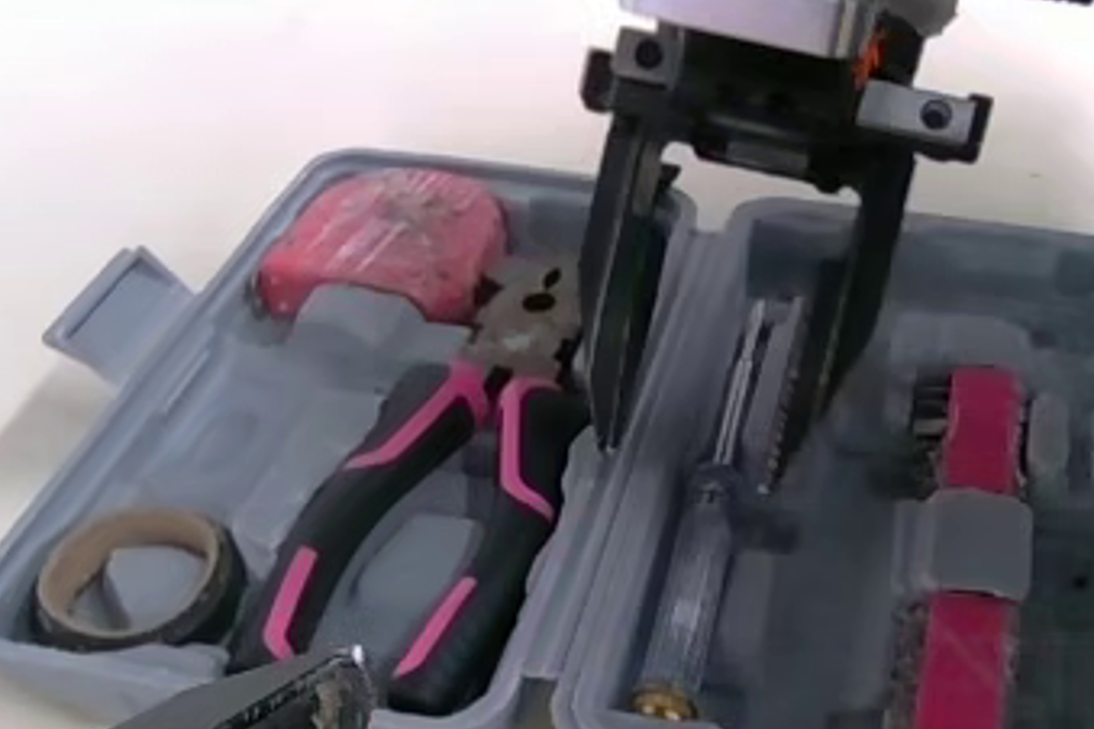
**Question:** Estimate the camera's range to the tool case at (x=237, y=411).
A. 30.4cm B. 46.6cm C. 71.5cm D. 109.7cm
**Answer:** A

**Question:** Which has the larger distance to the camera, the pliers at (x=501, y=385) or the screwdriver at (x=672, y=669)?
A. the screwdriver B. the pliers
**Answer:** B

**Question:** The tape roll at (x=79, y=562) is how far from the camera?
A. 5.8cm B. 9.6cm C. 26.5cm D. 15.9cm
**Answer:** C

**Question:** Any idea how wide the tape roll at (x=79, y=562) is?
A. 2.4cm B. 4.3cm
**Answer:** B

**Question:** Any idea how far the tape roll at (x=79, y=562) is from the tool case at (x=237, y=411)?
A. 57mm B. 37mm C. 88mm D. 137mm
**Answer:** A

